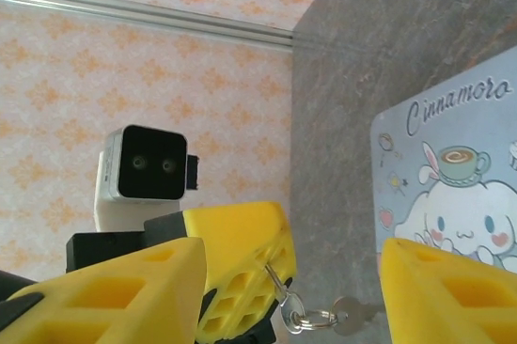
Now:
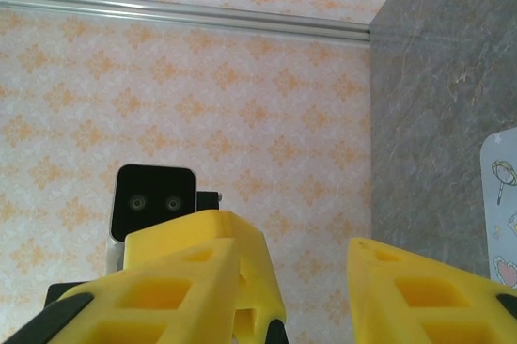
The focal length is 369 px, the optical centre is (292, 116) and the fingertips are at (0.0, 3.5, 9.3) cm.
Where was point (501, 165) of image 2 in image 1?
[383, 137]
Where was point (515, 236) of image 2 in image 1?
[391, 188]
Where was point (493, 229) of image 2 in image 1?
[377, 186]
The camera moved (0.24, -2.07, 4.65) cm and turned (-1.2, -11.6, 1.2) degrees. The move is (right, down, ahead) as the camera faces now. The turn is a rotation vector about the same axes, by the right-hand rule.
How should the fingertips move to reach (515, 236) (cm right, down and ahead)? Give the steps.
In image 1: (391, 188)
Lens distortion: small
Without the rotation = (391, 188) rotated by (1.2, 11.6, -1.2) degrees = (478, 182)
Shift in y = 182 - 236 = -54 px
Pixels from centre = 182 - 116 = 66 px
Depth = (focal length * move down - pixels from centre * move ahead) / shift = (369 * (-2.07) - 66 * 4.65) / (-54) = (-763.83 - 306.9) / (-54) = -1070.73 / (-54) = 19.8 cm
Right of the camera = (x - centre x) * depth / focal length = (515 - 292) * 19.8 / 369 = 12.0 cm
Down from the camera = (y - centre y) * depth / focal length = (236 - 116) * 19.8 / 369 = 6.4 cm
From the fingertips = (right, down, depth) - fingertips = (12.0, 6.4, 19.8) - (0.0, 3.5, 9.3) = (12.0, 2.9, 10.5) cm
Is that point where the fingertips would close? no
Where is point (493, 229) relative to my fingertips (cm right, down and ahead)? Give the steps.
In image 1: (377, 186)
Lens distortion: small
Without the rotation = (377, 186) rotated by (1.2, 11.6, -1.2) degrees = (462, 180)
Shift in y = 180 - 229 = -49 px
Pixels from centre = 180 - 116 = 64 px
Depth = (focal length * move down - pixels from centre * move ahead) / shift = (369 * (-2.07) - 64 * 4.65) / (-49) = (-763.83 - 297.6) / (-49) = -1061.43 / (-49) = 21.7 cm
Right of the camera ~ 12.0 cm
Down from the camera ~ 6.7 cm
From the fingertips = (right, down, depth) - fingertips = (12.0, 6.7, 21.7) - (0.0, 3.5, 9.3) = (12.0, 3.2, 12.4) cm
Is that point where the fingertips would close? no
